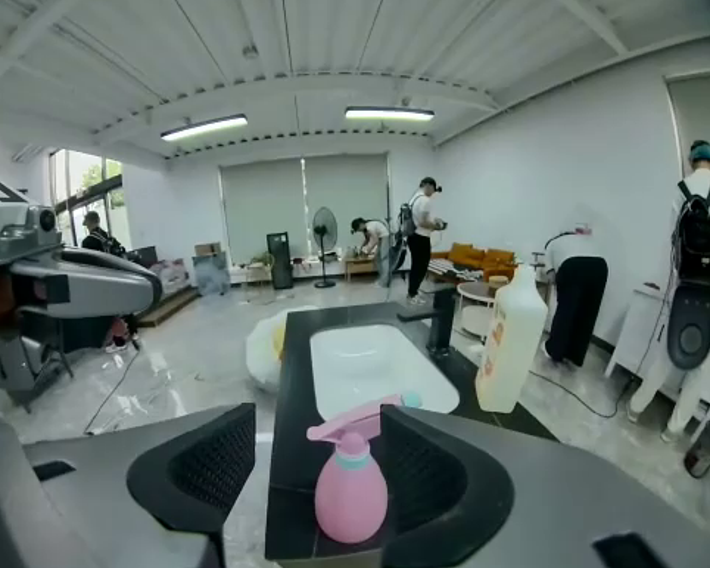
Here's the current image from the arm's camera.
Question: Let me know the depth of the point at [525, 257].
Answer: 2682 mm

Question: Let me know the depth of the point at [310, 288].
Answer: 3897 mm

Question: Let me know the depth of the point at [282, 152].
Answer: 3769 mm

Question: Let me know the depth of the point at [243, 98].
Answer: 1897 mm

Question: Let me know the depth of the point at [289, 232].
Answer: 4289 mm

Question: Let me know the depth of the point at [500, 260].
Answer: 2813 mm

